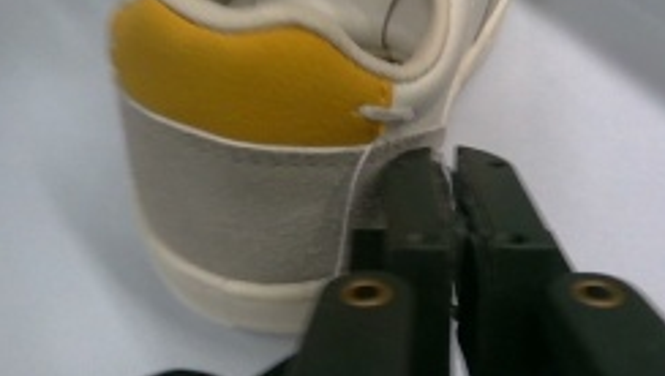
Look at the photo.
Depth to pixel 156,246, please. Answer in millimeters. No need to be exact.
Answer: about 108 millimeters
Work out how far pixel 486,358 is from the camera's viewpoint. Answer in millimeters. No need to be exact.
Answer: about 75 millimeters
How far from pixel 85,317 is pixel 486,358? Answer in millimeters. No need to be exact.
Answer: about 91 millimeters
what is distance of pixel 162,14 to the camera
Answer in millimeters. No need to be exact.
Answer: about 79 millimeters
